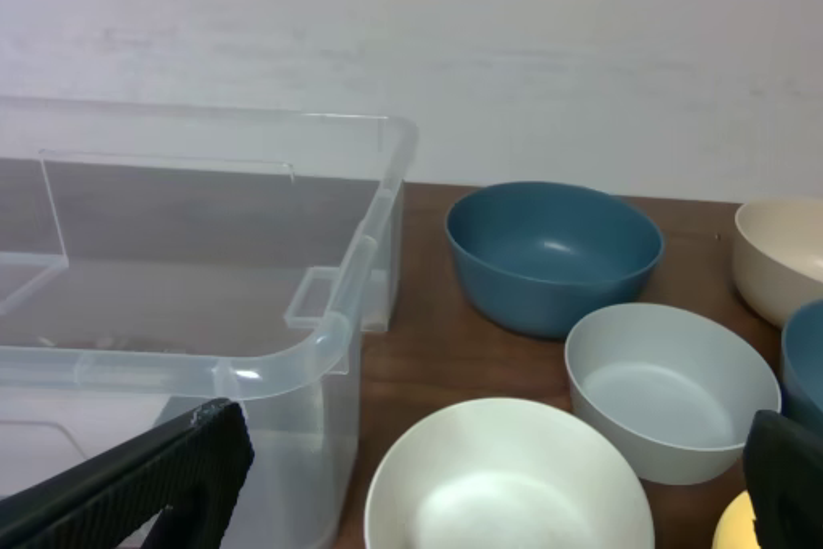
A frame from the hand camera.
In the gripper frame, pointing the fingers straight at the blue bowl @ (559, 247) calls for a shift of 0.06m to the right and 0.12m down.
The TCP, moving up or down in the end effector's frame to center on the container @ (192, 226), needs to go 0.07m down.
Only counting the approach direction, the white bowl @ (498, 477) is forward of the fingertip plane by 0.13m.
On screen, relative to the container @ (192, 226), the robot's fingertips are lower.
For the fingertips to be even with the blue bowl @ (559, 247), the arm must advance 0.37m.
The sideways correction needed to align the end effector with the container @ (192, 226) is 0.23m to the left.
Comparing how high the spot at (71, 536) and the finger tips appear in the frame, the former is lower.
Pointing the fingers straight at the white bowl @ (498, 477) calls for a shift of 0.00m to the right and 0.14m down.
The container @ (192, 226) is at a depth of 0.41m.
